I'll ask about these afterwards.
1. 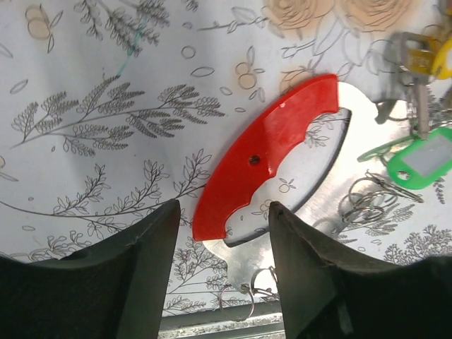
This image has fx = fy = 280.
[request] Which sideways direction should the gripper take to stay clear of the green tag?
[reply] Left
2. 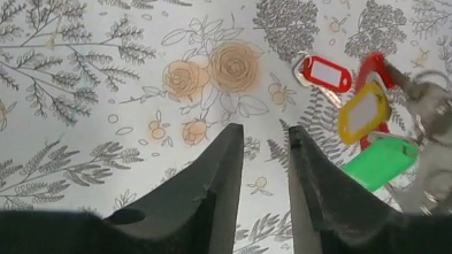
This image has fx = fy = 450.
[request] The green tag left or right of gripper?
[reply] Right
